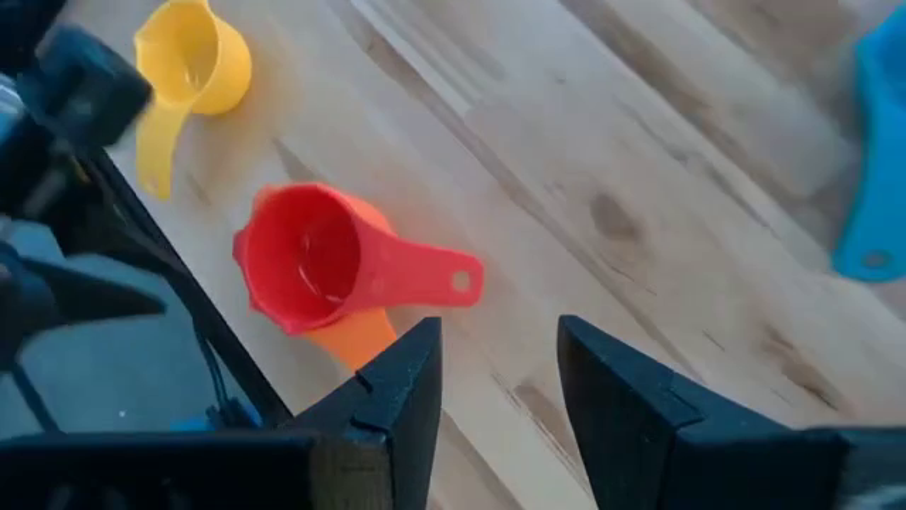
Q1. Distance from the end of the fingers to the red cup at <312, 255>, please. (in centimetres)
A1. I estimate 21.2 centimeters.

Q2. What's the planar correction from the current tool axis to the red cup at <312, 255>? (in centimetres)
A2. It's 10.7 centimeters left and 4.6 centimeters down in the gripper's frame.

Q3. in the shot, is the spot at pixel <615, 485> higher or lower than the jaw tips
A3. In the shot, the spot at pixel <615, 485> appears lower than the jaw tips.

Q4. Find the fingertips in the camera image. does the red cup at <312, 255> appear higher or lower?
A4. The red cup at <312, 255> is higher in the camera image.

